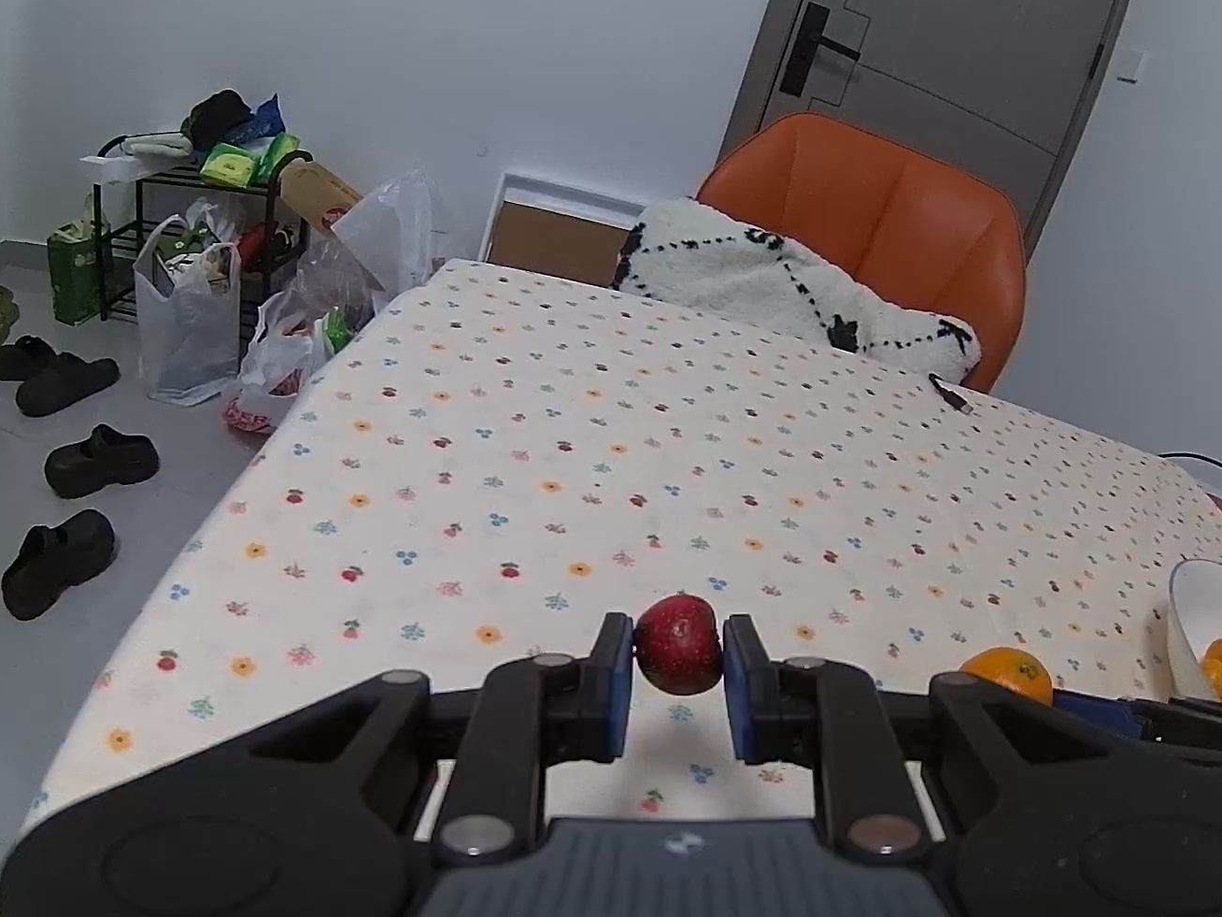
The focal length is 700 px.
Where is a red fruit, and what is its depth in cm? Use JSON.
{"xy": [675, 637], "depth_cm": 15.0}
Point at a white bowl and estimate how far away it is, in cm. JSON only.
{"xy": [1214, 603], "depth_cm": 33.2}
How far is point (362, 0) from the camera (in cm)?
126.6
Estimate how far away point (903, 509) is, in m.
0.359
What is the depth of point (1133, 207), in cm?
128.5
